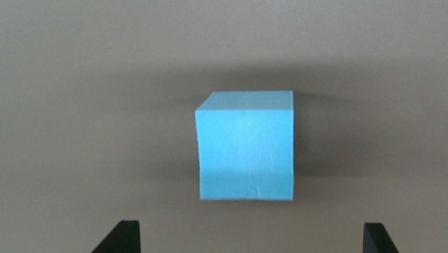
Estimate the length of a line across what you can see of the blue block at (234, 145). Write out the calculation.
Real span ≈ 5.9 cm
Edge pixels: (199, 145), (292, 145)
Span in the image = 292 - 199 = 93 px
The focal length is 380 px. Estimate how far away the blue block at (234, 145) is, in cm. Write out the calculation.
Depth = focal length * real span / span in the image = 380 * 5.9 / 93 = 24.1 cm
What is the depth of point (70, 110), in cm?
29.9
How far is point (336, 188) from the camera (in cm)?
30.9
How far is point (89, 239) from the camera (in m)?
0.32
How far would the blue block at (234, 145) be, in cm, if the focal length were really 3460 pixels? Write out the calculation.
Depth = focal length * real span / span in the image = 3460 * 5.9 / 93 = 219.5 cm
